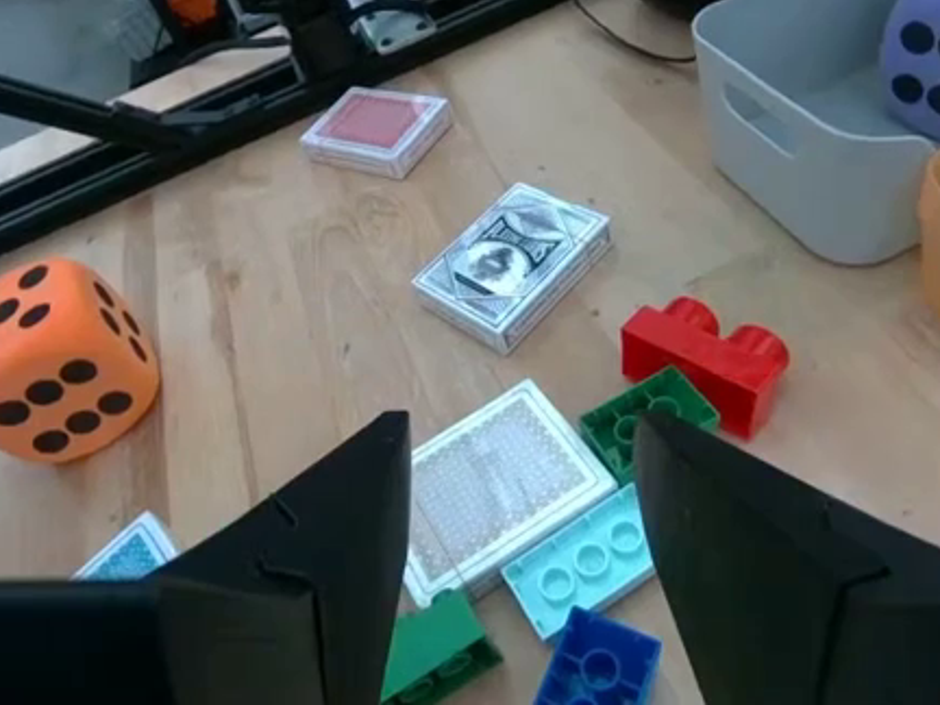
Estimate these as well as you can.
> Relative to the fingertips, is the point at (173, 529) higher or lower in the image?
lower
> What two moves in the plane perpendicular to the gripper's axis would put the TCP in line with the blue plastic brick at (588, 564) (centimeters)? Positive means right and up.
(4.0, -12.5)
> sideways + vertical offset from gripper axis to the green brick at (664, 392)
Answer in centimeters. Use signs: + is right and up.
(7.9, -8.0)
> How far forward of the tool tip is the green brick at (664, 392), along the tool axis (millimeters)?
174
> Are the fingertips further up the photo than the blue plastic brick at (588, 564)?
yes
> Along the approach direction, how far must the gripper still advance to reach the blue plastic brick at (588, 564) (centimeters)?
11.9
